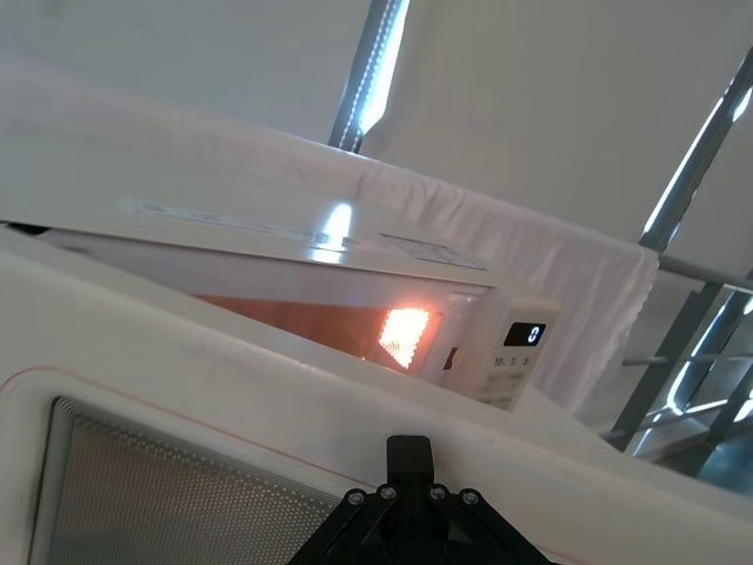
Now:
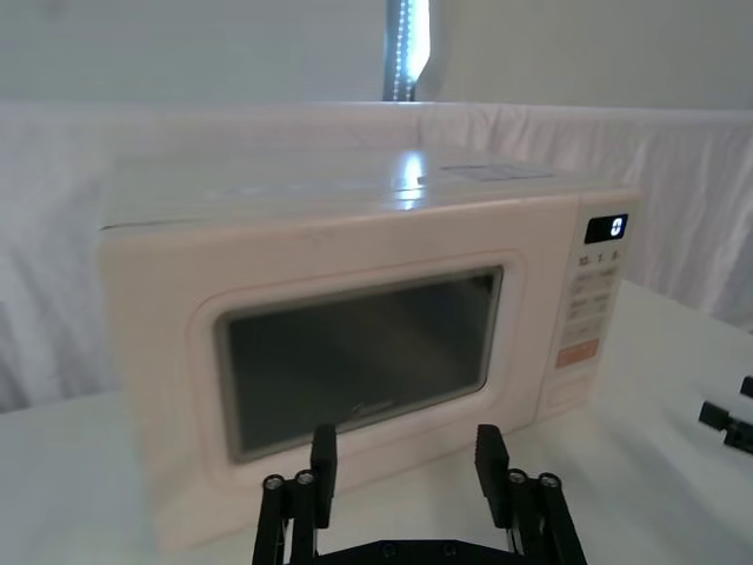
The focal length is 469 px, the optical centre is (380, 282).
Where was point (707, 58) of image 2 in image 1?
[612, 190]
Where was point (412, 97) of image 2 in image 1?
[357, 148]
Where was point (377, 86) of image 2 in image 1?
[327, 127]
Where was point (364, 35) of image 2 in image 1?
[325, 76]
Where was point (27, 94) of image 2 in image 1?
out of view
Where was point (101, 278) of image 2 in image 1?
out of view
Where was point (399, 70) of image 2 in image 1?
[351, 119]
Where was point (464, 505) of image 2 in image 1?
out of view
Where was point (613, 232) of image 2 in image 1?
[529, 339]
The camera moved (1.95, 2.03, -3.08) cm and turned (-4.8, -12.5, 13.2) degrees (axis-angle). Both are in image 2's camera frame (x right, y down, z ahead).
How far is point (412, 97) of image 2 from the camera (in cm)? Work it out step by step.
Match in image 1: (357, 148)
Lens distortion: small
Without the rotation = (357, 148) rotated by (4.8, 12.5, -13.2) degrees = (424, 101)
Disparity in x = 424 − 412 = 12 px
Pixels from centre = 424 − 380 = 44 px
Depth = (focal length × move right − pixels from centre × move ahead) ÷ disparity = (469 × 1.95 − 44 × (-3.08)) ÷ 12 = (914.55 − (-135.52)) ÷ 12 = 1050.07 ÷ 12 = 87.5 cm
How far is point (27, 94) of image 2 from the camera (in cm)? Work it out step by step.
Match in image 1: out of view, so can't triangulate
Depth ≈ 60.5 cm
